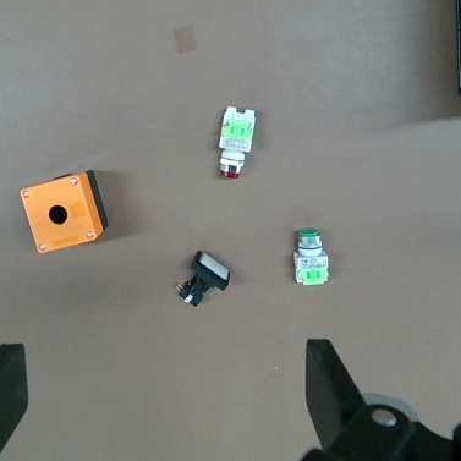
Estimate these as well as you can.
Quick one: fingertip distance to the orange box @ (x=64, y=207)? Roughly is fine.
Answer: ~0.40 m
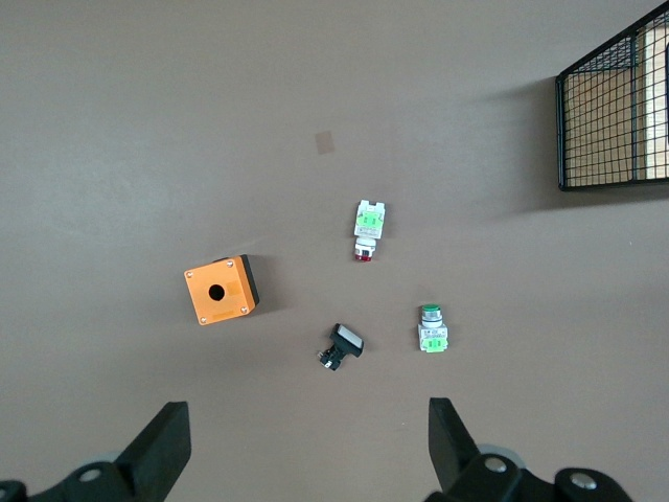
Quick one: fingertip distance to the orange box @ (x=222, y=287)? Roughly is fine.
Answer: ~0.40 m
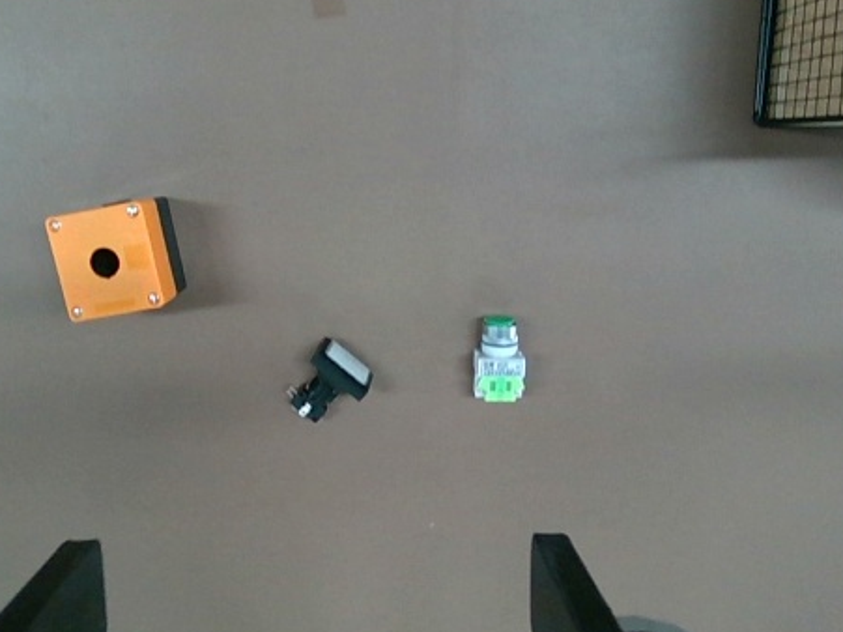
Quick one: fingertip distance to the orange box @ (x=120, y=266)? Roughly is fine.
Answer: ~0.39 m
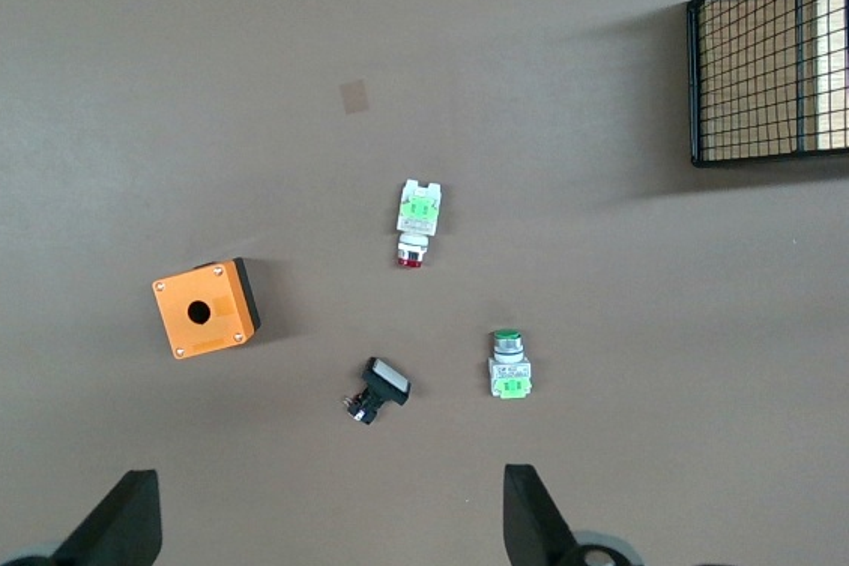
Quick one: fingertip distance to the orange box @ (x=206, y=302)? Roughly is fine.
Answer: ~0.39 m
